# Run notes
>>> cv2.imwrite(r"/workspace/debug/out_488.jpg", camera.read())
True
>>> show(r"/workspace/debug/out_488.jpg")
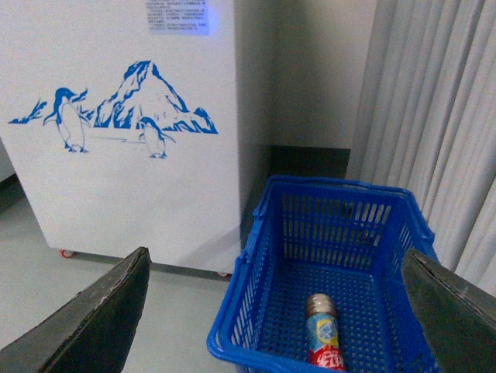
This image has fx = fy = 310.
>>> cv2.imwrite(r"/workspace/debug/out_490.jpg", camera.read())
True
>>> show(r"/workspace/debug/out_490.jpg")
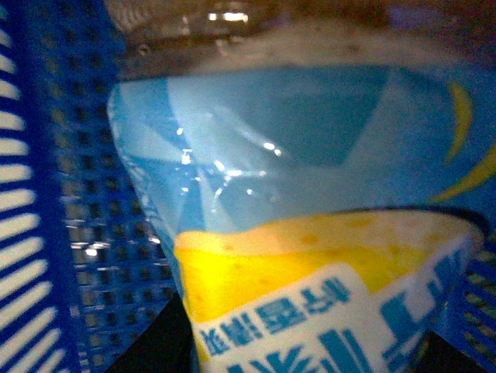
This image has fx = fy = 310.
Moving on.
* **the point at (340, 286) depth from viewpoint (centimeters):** 6.9
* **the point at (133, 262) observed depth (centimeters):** 19.0
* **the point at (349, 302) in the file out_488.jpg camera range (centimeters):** 68.6
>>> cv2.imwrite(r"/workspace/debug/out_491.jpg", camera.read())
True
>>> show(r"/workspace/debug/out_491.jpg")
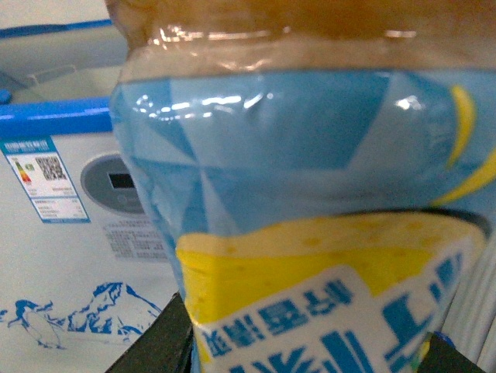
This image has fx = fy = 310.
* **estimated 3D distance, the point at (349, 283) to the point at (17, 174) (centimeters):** 32.9
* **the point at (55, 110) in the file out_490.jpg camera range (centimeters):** 17.2
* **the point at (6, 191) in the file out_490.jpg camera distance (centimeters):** 15.7
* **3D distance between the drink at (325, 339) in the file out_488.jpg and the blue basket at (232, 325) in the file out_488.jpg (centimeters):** 24.1
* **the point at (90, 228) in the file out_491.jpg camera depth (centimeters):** 32.3
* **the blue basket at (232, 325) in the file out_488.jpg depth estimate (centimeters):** 41.7
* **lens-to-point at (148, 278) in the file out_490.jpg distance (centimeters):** 19.2
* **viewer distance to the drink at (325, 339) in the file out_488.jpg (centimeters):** 56.8
